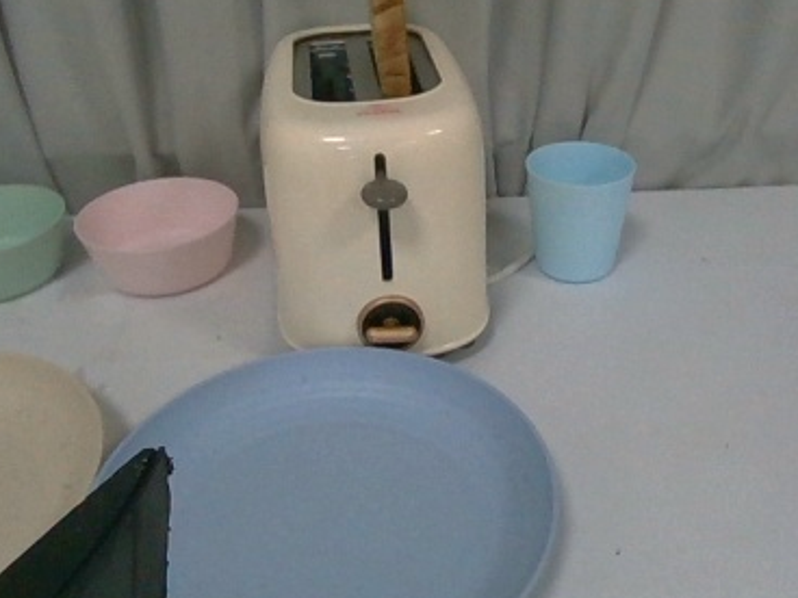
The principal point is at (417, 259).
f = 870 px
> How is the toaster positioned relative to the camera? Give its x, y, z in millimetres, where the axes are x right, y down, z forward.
[-26, -46, 467]
